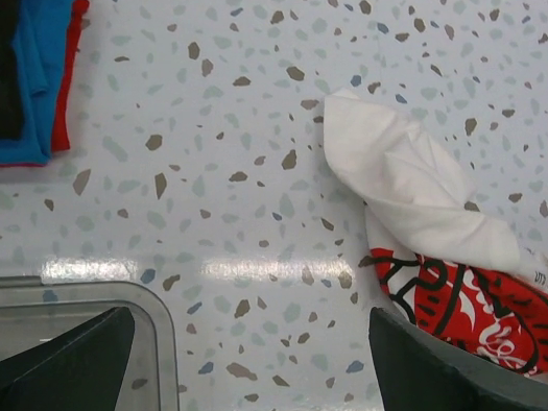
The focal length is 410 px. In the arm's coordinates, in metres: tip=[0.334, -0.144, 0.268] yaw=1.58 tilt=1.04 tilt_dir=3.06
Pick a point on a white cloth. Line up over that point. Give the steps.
White cloth: pixel (414, 190)
Where the gripper would land: (216, 322)
Error right in the picture: about 0.173 m
Error up in the picture: about 0.120 m
Picture right, in the arm's axes = (cos(yaw), sin(yaw)) = (cos(1.58), sin(1.58)) = (-0.009, 1.000)
Picture up, in the arm's axes = (-sin(yaw), cos(yaw)) = (-1.000, -0.009)
Move = error right * picture right + error up * picture up = 0.173 * (-0.009, 1.000) + 0.120 * (-1.000, -0.009) = (-0.122, 0.172) m
Target = tip + move = (0.334, -0.144) + (-0.122, 0.172) = (0.212, 0.028) m
Length of the move = sqrt((-0.122)^2 + 0.172^2) = 0.211 m
Lined up before the move (within 0.02 m)? 0.211 >= 0.02, so no
